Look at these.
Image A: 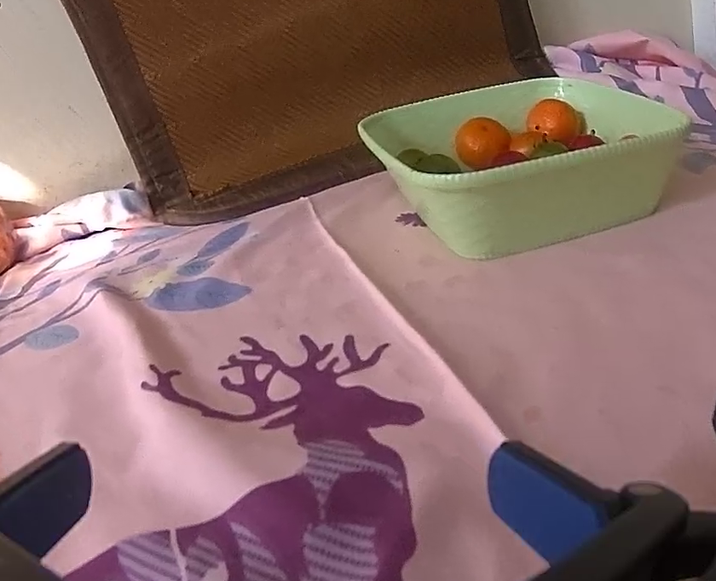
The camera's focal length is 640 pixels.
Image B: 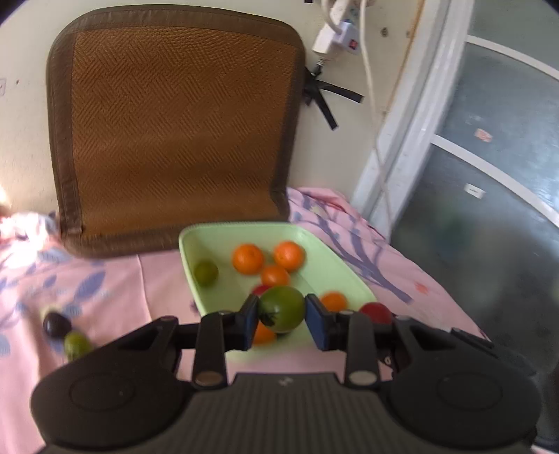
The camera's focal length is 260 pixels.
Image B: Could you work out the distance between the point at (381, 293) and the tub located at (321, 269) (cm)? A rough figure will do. roughly 11 centimeters
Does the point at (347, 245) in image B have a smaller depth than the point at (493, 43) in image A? yes
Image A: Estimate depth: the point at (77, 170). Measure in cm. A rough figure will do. roughly 52 centimeters
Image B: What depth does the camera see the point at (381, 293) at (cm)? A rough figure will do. roughly 36 centimeters
